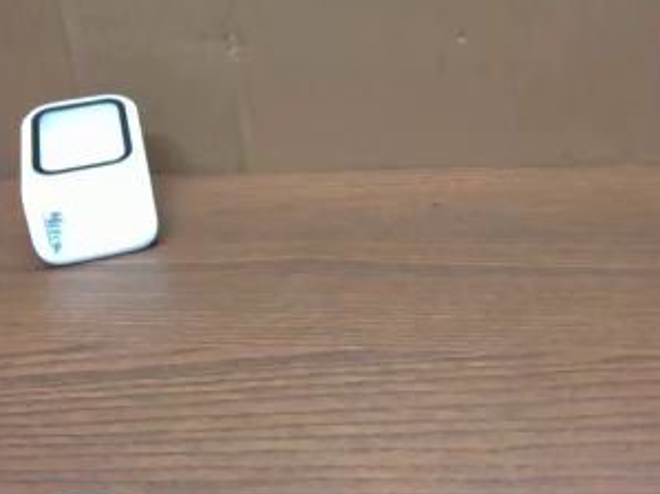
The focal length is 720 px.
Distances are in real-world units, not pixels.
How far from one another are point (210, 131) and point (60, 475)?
0.358 m

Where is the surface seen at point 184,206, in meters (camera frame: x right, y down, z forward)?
(-0.122, -0.035, 0.604)

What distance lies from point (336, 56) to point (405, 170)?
11.8 cm

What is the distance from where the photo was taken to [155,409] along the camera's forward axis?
38.7 centimetres

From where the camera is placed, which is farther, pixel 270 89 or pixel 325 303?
pixel 270 89

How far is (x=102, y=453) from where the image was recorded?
0.363 m

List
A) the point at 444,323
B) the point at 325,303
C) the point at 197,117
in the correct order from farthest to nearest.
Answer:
the point at 197,117
the point at 325,303
the point at 444,323

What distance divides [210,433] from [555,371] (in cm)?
18.3

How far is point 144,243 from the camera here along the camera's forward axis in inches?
21.18

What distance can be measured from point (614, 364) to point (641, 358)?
0.016 m

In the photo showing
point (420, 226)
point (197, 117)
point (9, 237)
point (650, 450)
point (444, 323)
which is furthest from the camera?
point (197, 117)

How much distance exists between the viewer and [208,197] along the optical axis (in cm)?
61.3

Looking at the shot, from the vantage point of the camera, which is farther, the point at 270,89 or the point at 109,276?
the point at 270,89

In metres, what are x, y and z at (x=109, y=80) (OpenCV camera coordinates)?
(-0.197, -0.149, 0.631)

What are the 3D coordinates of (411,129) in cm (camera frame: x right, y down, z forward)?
(7.0, -10.2, 61.0)

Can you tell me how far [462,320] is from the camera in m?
0.433

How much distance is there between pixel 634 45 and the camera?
547mm

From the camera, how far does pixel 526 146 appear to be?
60.2cm

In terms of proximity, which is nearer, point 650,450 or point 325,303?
point 650,450

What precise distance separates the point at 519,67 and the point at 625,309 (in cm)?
23.2

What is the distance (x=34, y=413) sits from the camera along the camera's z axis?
392 millimetres

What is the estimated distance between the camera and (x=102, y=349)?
43.8 centimetres

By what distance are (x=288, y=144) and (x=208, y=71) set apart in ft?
0.307
